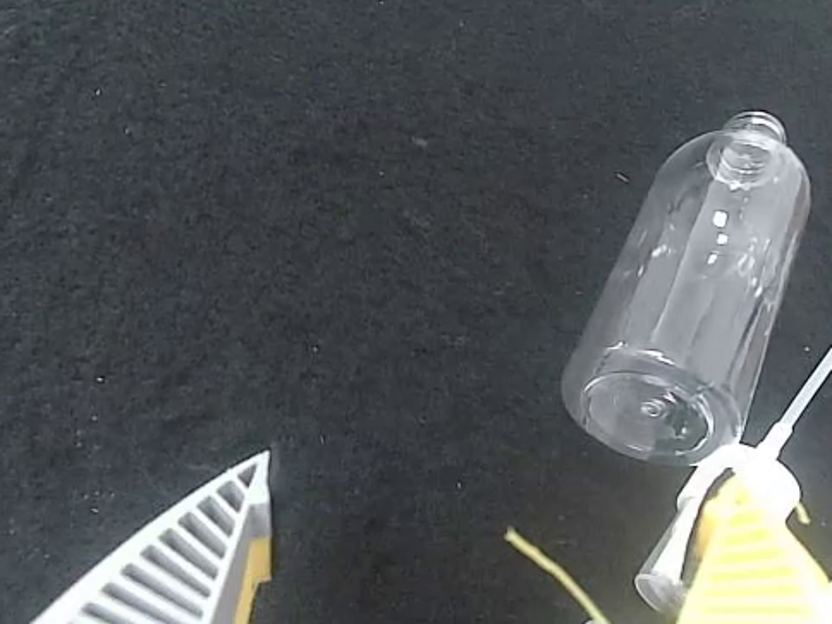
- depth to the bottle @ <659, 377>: 17.1 cm
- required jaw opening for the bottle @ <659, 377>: 4.1 cm
